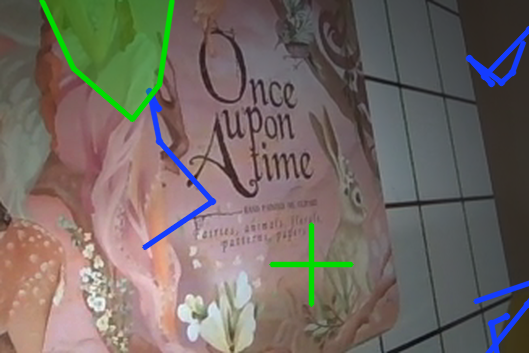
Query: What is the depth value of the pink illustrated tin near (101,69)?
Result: 187 mm or so.
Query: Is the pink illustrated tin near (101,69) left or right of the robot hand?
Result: Easy: left.
